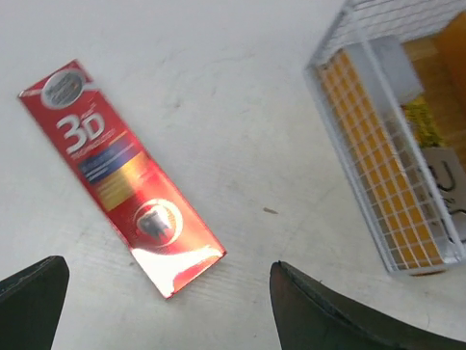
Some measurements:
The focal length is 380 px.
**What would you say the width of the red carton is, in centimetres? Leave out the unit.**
5.2

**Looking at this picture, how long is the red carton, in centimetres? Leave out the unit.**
19.2

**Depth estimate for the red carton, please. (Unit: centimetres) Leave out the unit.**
27.2

